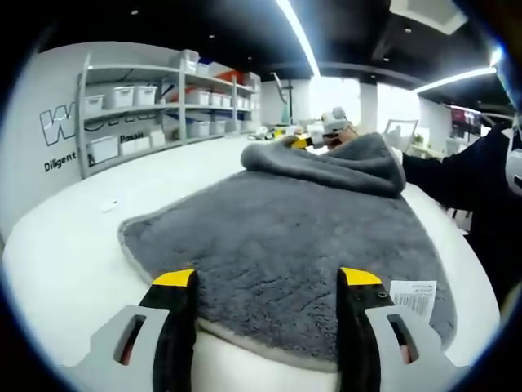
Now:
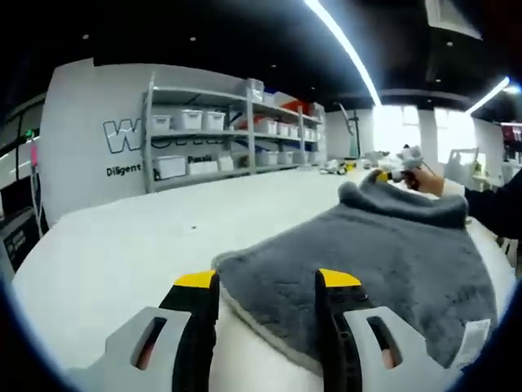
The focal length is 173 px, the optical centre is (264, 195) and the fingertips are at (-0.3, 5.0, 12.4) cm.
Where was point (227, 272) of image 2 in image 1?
[134, 236]
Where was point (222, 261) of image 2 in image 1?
[128, 226]
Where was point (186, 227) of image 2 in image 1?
[108, 203]
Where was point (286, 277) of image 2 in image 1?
[188, 237]
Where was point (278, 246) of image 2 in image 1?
[182, 209]
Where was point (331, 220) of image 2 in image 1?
[234, 184]
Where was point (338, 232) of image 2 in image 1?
[242, 194]
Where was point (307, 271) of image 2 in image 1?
[212, 231]
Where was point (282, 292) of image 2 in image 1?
[182, 251]
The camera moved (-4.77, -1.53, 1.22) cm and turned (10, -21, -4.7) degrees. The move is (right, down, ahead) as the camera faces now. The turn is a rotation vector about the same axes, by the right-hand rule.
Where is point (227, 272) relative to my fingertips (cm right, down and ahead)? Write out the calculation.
Same point in image 1: (134, 236)
Lens distortion: too large to triangulate
Estimated depth ≈ 17.4 cm
Right of the camera ≈ -4.0 cm
Down from the camera ≈ 8.5 cm
Offset = (right, down, depth) - fingertips = (-4.0, 8.5, 17.4) - (-0.3, 5.0, 12.4) = (-3.7, 3.5, 5.0) cm
Between the fingers? no
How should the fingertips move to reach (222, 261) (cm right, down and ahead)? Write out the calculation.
Same point in image 1: (128, 226)
Lens distortion: too large to triangulate
Estimated depth ≈ 19.2 cm
Right of the camera ≈ -5.0 cm
Down from the camera ≈ 7.9 cm
Offset = (right, down, depth) - fingertips = (-5.0, 7.9, 19.2) - (-0.3, 5.0, 12.4) = (-4.7, 2.9, 6.8) cm
Between the fingers? no
